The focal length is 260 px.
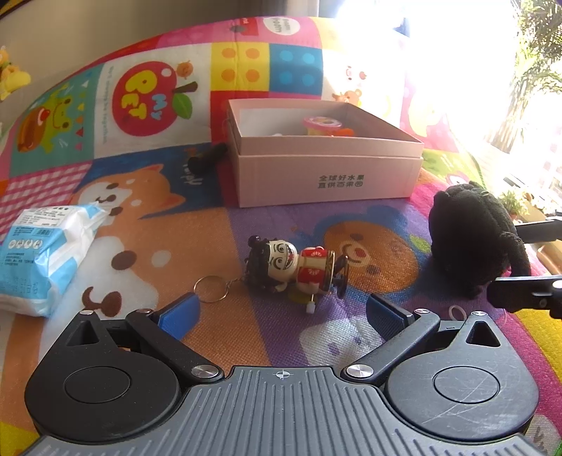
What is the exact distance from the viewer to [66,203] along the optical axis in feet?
0.776

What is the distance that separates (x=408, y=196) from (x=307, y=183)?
13.1 cm

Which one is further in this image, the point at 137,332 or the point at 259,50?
the point at 259,50

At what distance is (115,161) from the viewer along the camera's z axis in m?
0.326

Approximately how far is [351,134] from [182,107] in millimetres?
262

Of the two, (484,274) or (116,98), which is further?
(116,98)

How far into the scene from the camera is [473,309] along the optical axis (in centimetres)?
15.6

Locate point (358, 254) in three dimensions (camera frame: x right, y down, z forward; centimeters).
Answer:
(6.1, 1.8, 20.2)

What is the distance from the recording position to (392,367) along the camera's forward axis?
6.2 centimetres

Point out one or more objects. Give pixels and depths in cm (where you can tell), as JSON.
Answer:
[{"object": "plush", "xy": [471, 239], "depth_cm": 15.5}, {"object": "short dark cylinder", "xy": [206, 160], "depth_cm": 29.6}, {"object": "small doll keychain", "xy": [299, 266], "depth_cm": 15.6}, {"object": "blue-and-white tissue pack", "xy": [46, 253]}]

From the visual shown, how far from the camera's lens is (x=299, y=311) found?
157mm

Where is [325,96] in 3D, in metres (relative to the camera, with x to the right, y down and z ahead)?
(0.080, -0.248, 0.430)

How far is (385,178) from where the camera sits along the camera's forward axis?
0.254m

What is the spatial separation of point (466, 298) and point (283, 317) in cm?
14.5

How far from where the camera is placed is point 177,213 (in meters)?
0.231

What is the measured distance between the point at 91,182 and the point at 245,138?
0.234 metres

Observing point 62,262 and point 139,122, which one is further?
point 139,122

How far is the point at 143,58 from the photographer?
32.3 cm
